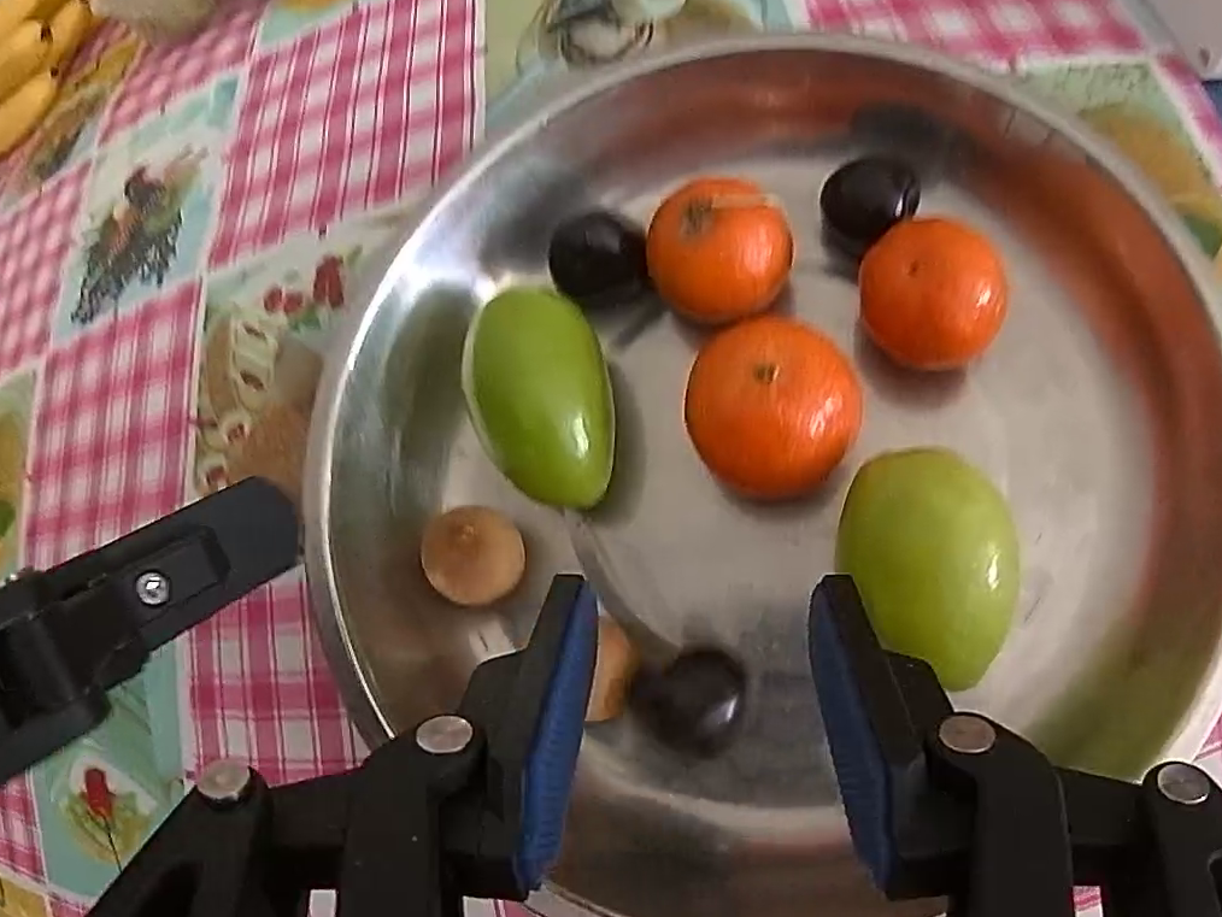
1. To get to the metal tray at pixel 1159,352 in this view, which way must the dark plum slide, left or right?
Right
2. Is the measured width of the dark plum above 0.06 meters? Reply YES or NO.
NO
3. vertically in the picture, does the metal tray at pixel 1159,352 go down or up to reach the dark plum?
Down
